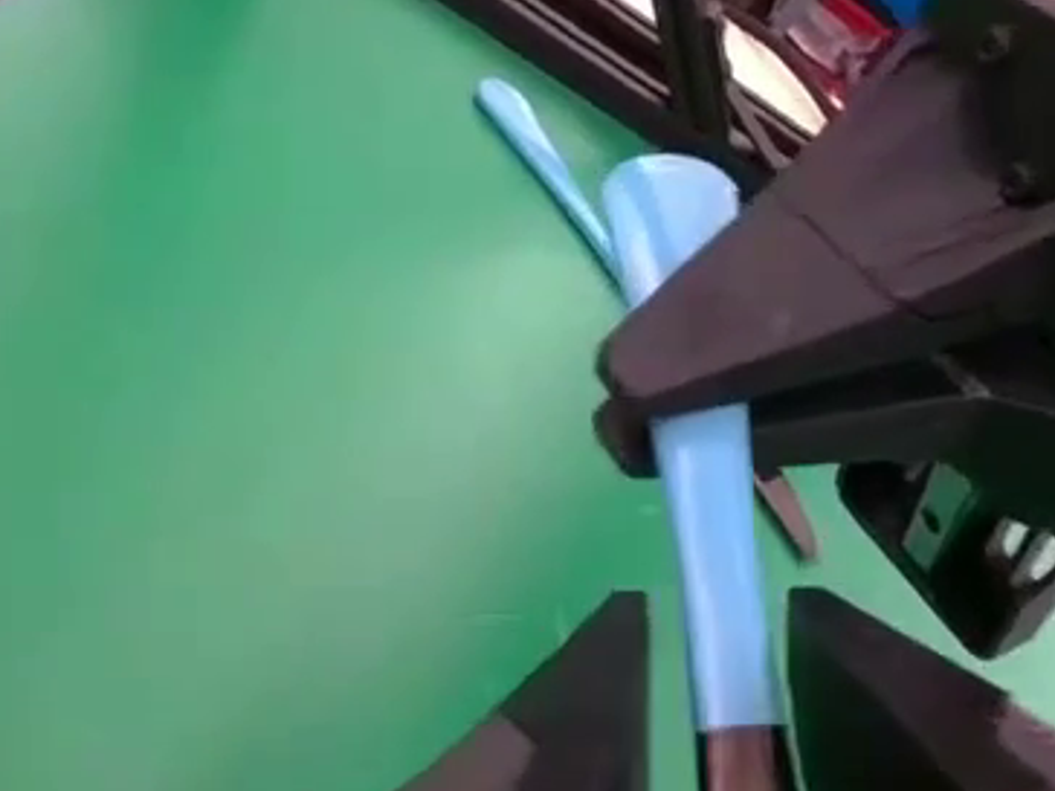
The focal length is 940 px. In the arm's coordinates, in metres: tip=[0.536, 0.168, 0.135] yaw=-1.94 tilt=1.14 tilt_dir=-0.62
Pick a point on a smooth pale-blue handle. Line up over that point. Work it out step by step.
Smooth pale-blue handle: at (668, 195)
Going straight down, the gripper lands at: (708, 620)
Gap right in the picture ≈ -0.013 m
Gap up in the picture ≈ 0.054 m
Picture right, in the arm's axes = (cos(yaw), sin(yaw)) = (cos(-1.94), sin(-1.94)) = (-0.361, -0.933)
Picture up, in the arm's axes = (-sin(yaw), cos(yaw)) = (0.933, -0.361)
Move = gap right × picture right + gap up × picture up = -0.013 × (-0.361, -0.933) + 0.054 × (0.933, -0.361) = (0.055, -0.007) m
Target = tip + move = (0.536, 0.168) + (0.055, -0.007) = (0.591, 0.161) m
Distance to move = √(0.055² + (-0.007)²) = 0.055 m
Lined up already (within 0.02 m)? 0.055 ≥ 0.02, so no
